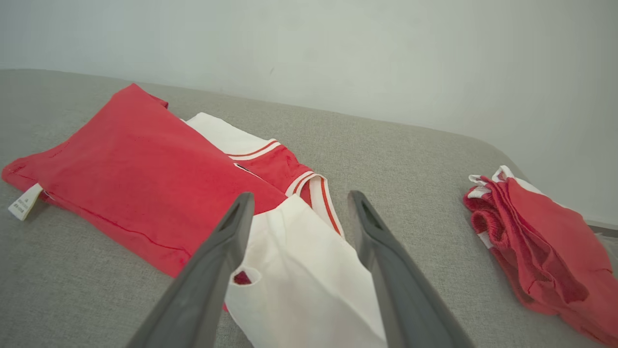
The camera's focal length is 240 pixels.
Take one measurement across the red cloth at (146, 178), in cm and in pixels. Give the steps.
True size ≈ 12.6 cm
Edge pixels: (112, 238), (181, 120)
Size in the image = √((181 - 112)² + (238 - 120)²) = 137 px
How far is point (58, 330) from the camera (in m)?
0.158
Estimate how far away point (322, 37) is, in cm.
46.9
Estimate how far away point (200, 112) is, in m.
0.347
